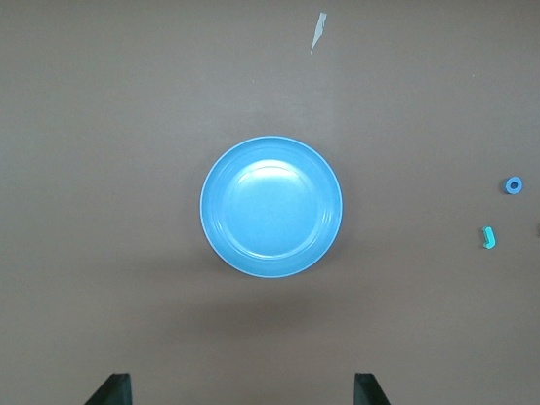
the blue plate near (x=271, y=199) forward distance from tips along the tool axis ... 15 in
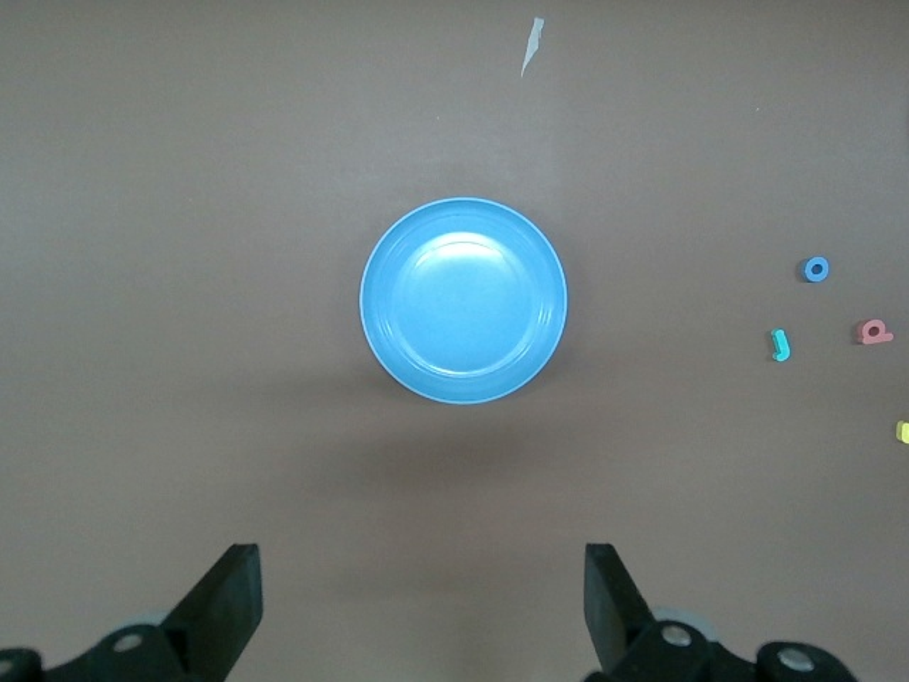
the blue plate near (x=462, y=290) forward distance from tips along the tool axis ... 15 in
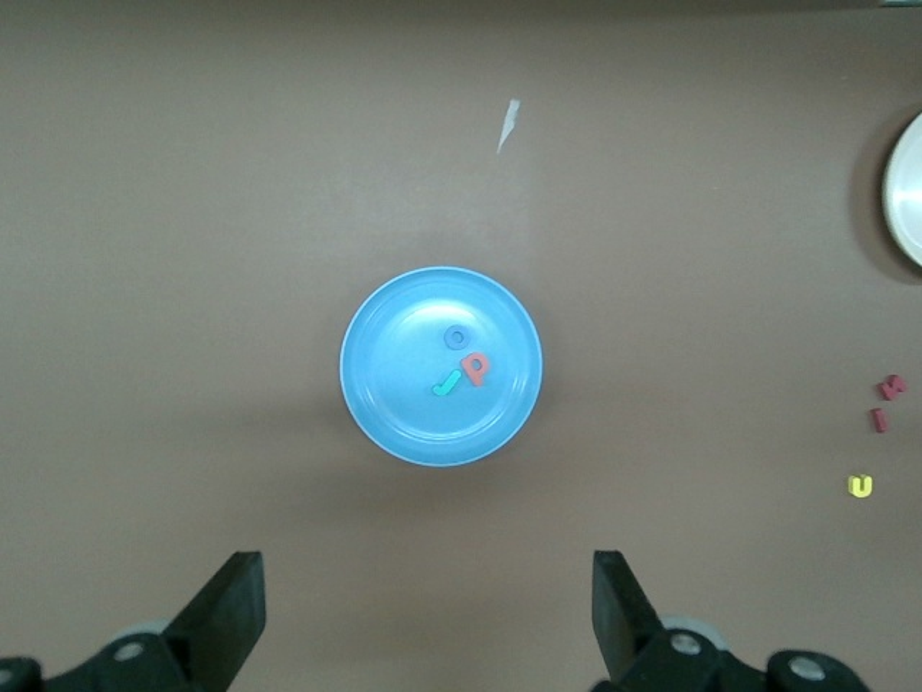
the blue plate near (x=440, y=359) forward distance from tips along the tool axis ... 16 in
